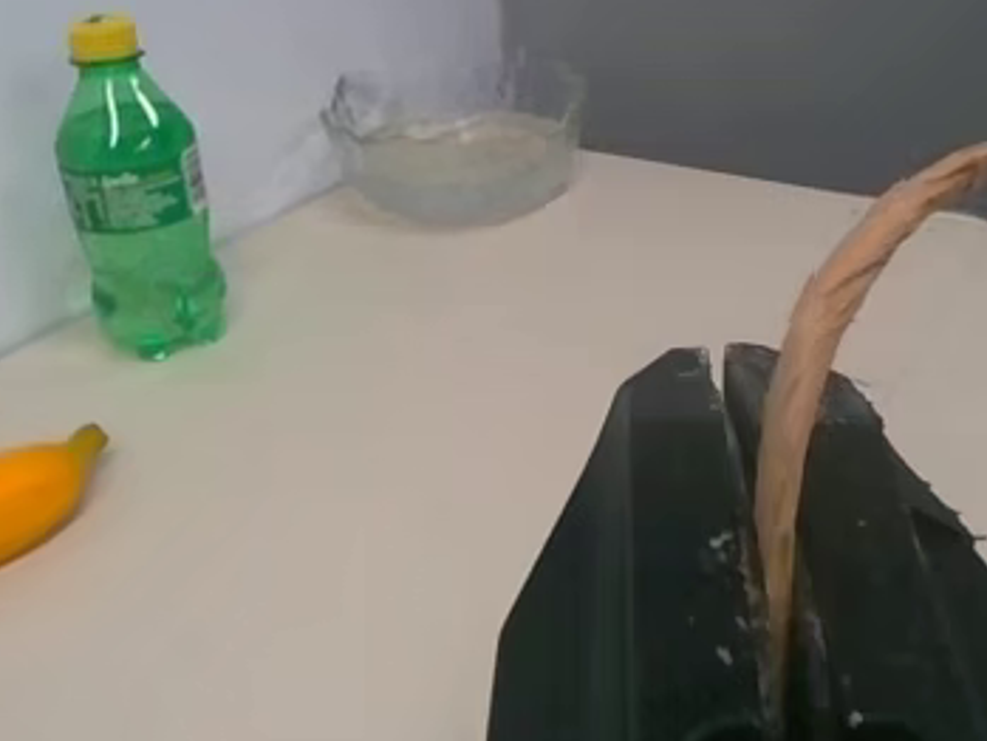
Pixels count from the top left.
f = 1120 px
open gripper how much for the bottle @ (128, 156)?
approximately 5.7 cm
Compute the real length of the bottle @ (128, 156).
approximately 16.0 cm
Depth estimate for the bottle @ (128, 156), please.
approximately 49.5 cm
